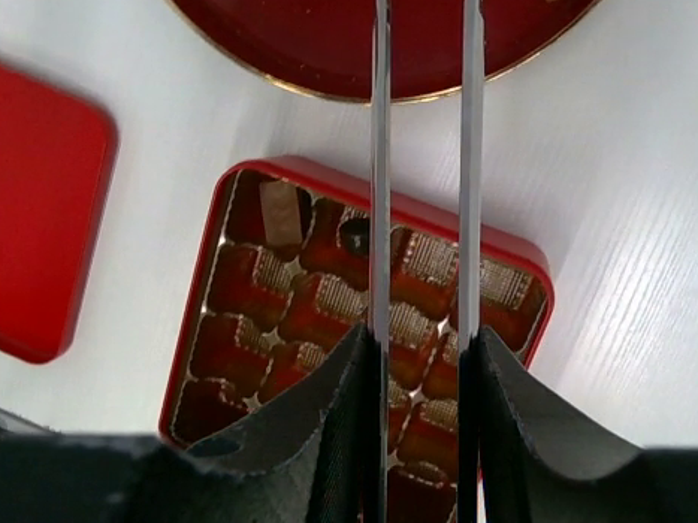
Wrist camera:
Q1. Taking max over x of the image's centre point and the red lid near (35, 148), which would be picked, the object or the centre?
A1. The centre

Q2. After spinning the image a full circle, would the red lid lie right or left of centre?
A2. Left

